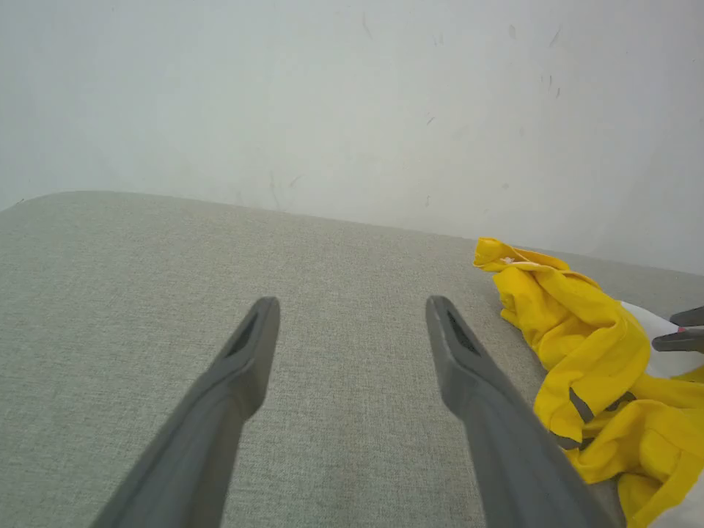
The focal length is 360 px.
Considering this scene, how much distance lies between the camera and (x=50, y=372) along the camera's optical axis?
0.22 meters

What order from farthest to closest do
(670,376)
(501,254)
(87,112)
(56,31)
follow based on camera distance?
(87,112)
(56,31)
(501,254)
(670,376)

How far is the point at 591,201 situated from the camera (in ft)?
1.99

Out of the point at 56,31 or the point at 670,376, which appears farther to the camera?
the point at 56,31

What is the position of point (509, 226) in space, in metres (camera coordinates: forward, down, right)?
(0.636, -0.067, 0.279)

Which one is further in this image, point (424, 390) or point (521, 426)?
point (424, 390)

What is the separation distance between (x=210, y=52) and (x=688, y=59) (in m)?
0.69

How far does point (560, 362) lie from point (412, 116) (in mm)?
438

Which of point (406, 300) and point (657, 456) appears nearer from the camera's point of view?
point (657, 456)

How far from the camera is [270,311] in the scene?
0.10 m

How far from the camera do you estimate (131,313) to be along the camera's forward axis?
0.26m

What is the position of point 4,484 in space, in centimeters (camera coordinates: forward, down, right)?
(16.8, 10.3, -16.3)

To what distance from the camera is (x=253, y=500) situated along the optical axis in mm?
175

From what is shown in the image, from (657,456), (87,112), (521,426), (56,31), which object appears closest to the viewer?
(521,426)

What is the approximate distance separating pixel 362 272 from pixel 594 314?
18.9cm

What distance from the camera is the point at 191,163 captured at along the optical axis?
0.59m

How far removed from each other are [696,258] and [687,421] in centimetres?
71.5

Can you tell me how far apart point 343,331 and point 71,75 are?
0.58 meters

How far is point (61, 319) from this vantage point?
0.25m

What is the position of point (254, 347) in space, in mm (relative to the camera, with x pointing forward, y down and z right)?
(84, 19, -22)

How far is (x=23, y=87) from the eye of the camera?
1.743 feet

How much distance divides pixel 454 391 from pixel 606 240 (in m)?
0.73

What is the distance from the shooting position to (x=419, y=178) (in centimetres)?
59.3
